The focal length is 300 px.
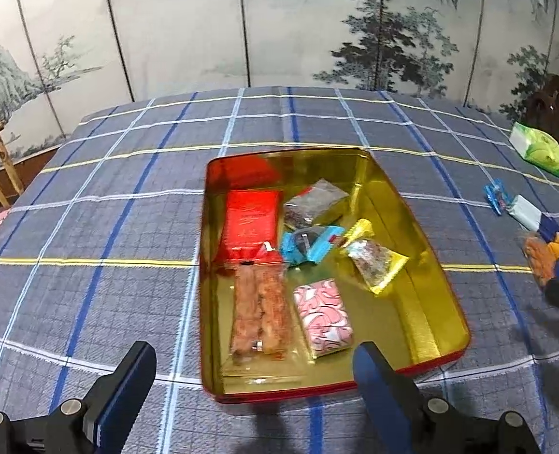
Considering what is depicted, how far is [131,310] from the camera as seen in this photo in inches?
8.91

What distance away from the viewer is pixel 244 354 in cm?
19.0

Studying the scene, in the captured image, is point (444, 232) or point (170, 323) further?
point (444, 232)

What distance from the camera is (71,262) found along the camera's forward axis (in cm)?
26.5

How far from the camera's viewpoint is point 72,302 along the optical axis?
0.229 metres

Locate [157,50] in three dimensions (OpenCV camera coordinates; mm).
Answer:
(-448, -708, 945)

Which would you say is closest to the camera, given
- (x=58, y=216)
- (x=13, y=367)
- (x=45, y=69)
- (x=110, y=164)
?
(x=13, y=367)

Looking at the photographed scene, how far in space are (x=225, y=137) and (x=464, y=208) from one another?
0.352 meters

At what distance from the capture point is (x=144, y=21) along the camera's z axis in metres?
0.851

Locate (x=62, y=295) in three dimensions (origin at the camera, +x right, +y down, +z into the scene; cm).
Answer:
(-21.7, 6.3, 23.4)

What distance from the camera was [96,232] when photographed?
0.297 meters

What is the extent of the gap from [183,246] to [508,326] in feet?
1.076

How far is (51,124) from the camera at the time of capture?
1126 millimetres

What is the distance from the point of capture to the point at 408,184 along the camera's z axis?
1.163 ft

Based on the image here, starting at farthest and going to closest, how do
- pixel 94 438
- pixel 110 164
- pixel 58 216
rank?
pixel 110 164, pixel 58 216, pixel 94 438

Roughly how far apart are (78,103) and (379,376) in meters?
1.511

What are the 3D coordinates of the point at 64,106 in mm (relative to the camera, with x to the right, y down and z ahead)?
(-999, -627, 1069)

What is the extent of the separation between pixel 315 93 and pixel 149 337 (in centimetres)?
56.1

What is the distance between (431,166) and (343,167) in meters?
0.163

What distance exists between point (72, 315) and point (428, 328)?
0.315 m

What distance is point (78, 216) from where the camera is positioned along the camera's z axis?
32.0 centimetres

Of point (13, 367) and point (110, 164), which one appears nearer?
point (13, 367)

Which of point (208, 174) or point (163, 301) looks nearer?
point (163, 301)
